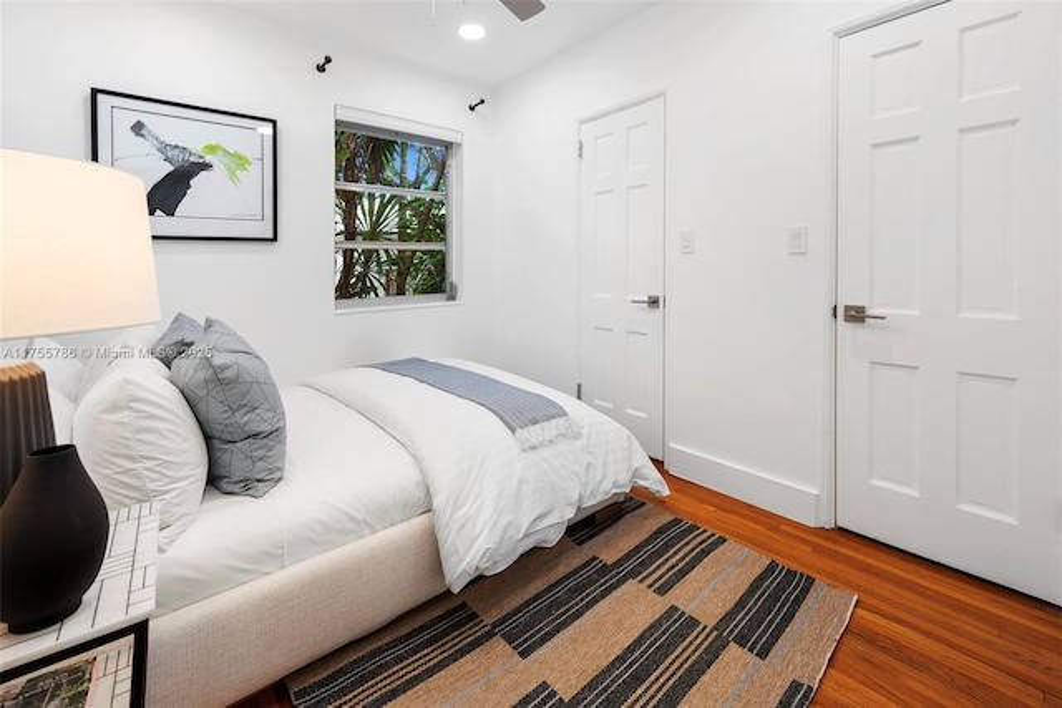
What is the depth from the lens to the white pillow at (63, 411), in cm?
143.4
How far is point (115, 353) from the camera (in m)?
1.939
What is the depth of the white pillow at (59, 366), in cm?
196.6
